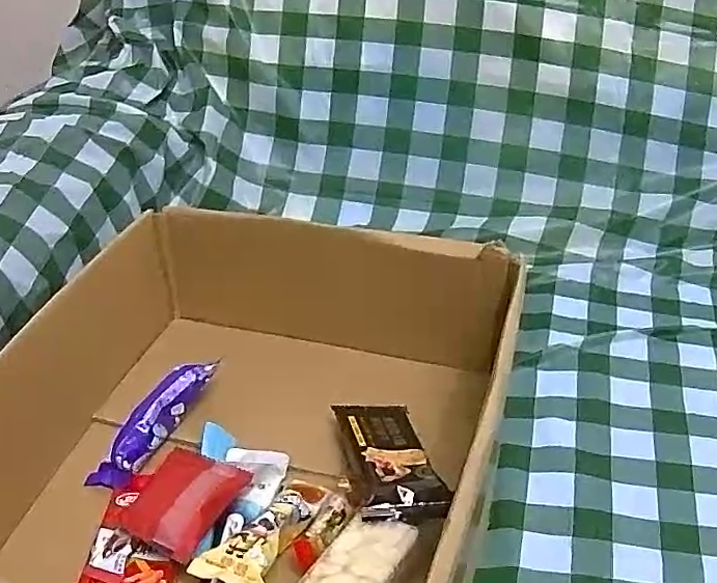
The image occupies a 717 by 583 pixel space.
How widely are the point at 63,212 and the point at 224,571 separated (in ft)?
1.22

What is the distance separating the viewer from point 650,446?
0.53m

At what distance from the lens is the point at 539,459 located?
1.717 ft

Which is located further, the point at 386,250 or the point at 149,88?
the point at 149,88

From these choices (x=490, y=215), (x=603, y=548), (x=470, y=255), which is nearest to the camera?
(x=603, y=548)

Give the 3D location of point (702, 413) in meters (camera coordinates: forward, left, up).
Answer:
(0.556, -0.268, -0.087)

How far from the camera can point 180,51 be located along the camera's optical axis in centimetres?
81.4

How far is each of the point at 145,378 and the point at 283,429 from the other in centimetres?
12.1

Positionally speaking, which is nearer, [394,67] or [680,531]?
[680,531]

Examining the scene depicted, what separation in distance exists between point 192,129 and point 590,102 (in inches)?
16.09

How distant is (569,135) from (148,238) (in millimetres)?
431

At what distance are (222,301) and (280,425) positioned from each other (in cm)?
13.3

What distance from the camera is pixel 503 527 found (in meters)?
0.47

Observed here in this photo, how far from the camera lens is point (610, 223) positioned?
745mm

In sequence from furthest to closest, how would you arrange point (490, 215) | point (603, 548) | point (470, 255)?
1. point (490, 215)
2. point (470, 255)
3. point (603, 548)

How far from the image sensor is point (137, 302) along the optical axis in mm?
572

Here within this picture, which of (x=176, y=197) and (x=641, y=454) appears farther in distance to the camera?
(x=176, y=197)

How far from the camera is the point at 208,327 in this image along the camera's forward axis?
0.61 metres

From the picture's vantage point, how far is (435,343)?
0.56 meters

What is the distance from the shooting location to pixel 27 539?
16.95 inches

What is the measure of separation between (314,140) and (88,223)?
0.28 meters

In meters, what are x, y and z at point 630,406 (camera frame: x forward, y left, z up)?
(0.566, -0.209, -0.083)

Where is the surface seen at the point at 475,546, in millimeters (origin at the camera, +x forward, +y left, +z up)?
(416, -66, -142)
